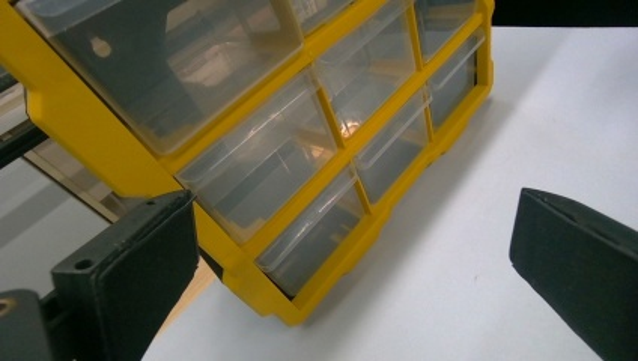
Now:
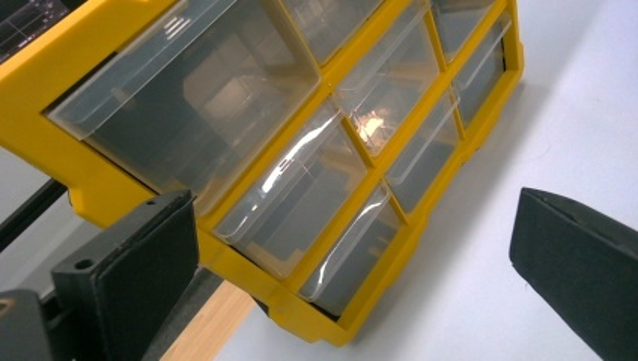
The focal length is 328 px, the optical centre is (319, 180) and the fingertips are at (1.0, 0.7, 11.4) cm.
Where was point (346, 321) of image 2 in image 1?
[300, 301]
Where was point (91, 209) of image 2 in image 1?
[48, 119]
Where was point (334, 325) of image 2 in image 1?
[288, 302]
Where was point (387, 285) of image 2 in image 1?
[344, 271]
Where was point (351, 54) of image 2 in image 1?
[334, 31]
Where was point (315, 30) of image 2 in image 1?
[304, 11]
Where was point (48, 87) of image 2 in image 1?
out of view
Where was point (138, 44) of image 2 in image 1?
out of view
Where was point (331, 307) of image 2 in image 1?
[286, 286]
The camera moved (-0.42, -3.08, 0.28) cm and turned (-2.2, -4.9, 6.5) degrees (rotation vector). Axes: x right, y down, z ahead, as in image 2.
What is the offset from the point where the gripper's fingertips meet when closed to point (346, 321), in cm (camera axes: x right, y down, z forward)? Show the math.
Match in image 1: (300, 301)
Lens distortion: small
Without the rotation = (300, 301) rotated by (2.2, 4.9, -6.5) degrees = (341, 287)
Parallax in y = 287 − 321 = -34 px
Pixels from centre = 287 − 180 = 107 px
Depth = (focal length × move down − pixels from centre × move ahead) / parallax = (328 × (-3.08) − 107 × 0.28) / (-34) = (-1010.24 − 29.96) / (-34) = -1040.2 / (-34) = 30.6 cm
Right of the camera = (x − centre x) × depth / focal length = (346 − 319) × 30.6 / 328 = 2.5 cm
Down from the camera = (y − centre y) × depth / focal length = (321 − 180) × 30.6 / 328 = 13.2 cm
Offset = (right, down, depth) − fingertips = (2.5, 13.2, 30.6) − (1.0, 0.7, 11.4) = (1.5, 12.5, 19.2) cm
Is that point where the fingertips would close? no
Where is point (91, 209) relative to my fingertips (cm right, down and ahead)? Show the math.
Match in image 1: (48, 119)
Lens distortion: small
Without the rotation = (48, 119) rotated by (2.2, 4.9, -6.5) degrees = (85, 138)
Parallax in y = 138 − 209 = -71 px
Pixels from centre = 138 − 180 = -42 px
Depth = (focal length × move down − pixels from centre × move ahead) / parallax = (328 × (-3.08) − (-42) × 0.28) / (-71) = (-1010.24 − (-11.76)) / (-71) = -998.48 / (-71) = 14.1 cm
Right of the camera ≈ -10.0 cm
Down from the camera ≈ 1.3 cm
Offset = (right, down, depth) − fingertips = (-10.0, 1.3, 14.1) − (1.0, 0.7, 11.4) = (-11.0, 0.6, 2.7) cm
Is that point where the fingertips would close? no
